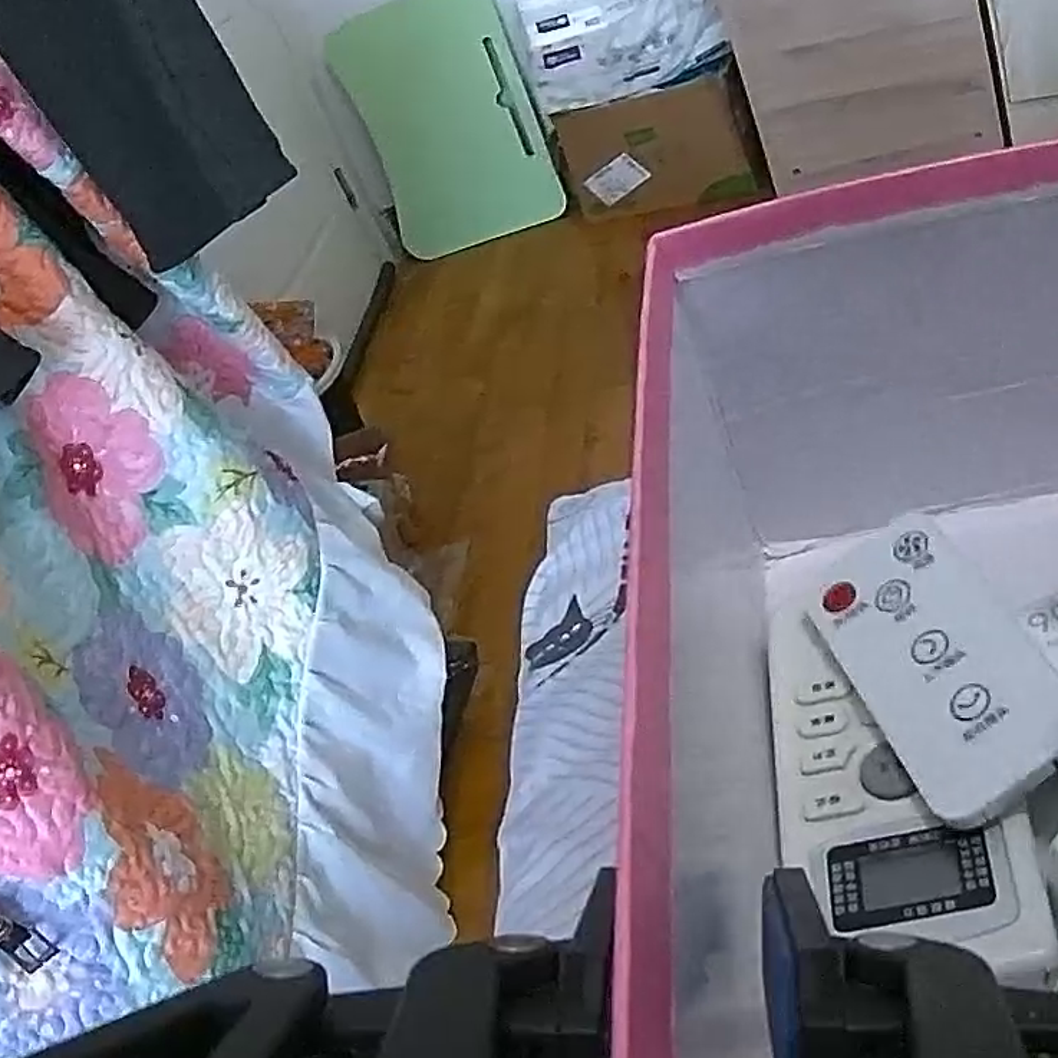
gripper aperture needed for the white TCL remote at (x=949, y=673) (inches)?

Roughly 1.5 inches.

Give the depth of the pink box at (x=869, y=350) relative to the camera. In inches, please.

Roughly 10.9 inches.

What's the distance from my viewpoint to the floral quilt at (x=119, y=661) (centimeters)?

Roughly 78.5 centimeters.

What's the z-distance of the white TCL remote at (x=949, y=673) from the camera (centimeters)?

Roughly 23.4 centimeters.

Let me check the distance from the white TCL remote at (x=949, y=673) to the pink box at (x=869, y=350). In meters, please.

Roughly 0.095 meters.

